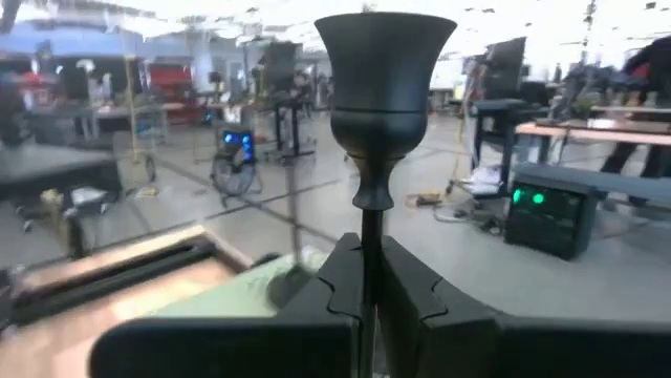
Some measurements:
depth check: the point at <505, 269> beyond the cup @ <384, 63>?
Yep.

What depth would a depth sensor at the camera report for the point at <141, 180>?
3.82 m.

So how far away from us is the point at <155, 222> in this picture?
2.85 m.

